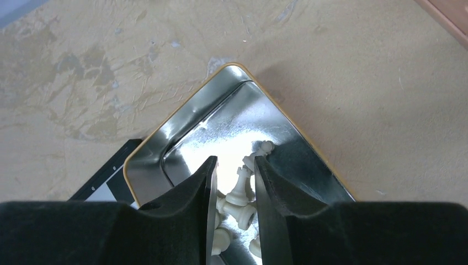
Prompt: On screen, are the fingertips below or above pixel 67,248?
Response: In the frame, the fingertips are above pixel 67,248.

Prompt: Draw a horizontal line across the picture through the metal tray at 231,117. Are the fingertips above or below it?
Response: The fingertips appear below the metal tray at 231,117 in the picture.

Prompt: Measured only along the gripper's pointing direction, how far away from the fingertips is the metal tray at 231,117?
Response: Roughly 53 millimeters ahead of the tips.

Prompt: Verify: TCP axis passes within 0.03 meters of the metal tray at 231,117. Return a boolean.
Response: True

